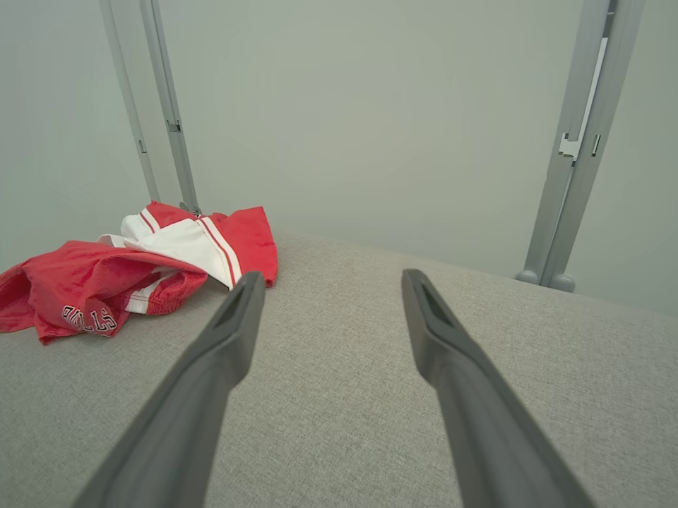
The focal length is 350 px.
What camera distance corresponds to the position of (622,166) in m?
0.566

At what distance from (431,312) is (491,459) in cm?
4.2

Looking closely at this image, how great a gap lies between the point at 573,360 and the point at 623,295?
47.6 centimetres

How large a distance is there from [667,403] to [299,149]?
747mm

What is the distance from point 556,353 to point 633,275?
1.534ft

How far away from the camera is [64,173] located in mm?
733

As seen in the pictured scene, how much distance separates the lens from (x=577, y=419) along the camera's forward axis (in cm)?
22.4

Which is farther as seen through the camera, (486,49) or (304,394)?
(486,49)

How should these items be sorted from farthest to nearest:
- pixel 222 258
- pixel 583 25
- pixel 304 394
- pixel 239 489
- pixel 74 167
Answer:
1. pixel 74 167
2. pixel 583 25
3. pixel 222 258
4. pixel 304 394
5. pixel 239 489

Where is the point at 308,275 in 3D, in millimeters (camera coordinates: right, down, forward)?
(-35, 25, 401)

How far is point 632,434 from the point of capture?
21.3 cm

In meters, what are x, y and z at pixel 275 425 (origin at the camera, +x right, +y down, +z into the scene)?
(-0.043, 0.117, 0.224)

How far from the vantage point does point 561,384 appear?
9.90 inches

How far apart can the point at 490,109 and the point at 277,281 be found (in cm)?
48.8

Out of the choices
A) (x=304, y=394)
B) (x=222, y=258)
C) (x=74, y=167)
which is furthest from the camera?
(x=74, y=167)

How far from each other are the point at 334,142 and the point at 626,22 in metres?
0.498

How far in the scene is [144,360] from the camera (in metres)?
0.283

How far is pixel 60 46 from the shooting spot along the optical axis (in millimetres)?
694

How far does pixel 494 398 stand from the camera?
69 millimetres

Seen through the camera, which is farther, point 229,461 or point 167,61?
point 167,61

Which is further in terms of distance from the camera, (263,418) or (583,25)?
(583,25)

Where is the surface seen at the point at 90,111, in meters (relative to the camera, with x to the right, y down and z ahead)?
(-0.562, -0.325, 0.767)

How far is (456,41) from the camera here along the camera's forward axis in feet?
1.984
